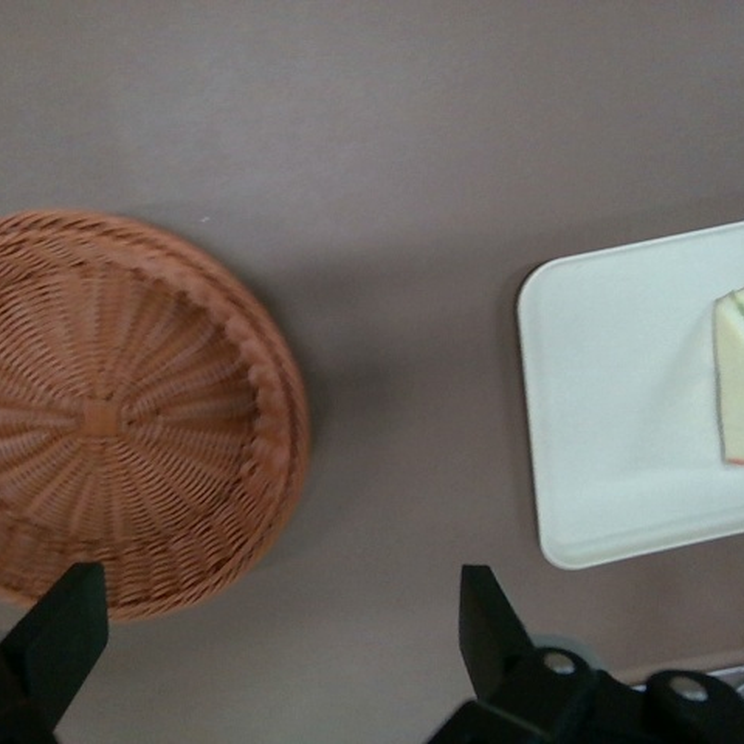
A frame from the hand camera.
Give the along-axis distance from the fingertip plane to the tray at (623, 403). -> 315mm in the pointing direction.
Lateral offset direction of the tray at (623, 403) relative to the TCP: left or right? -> Right, judging by the image.
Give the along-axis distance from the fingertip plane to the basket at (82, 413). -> Approximately 271mm.
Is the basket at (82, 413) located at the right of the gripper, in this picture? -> No.
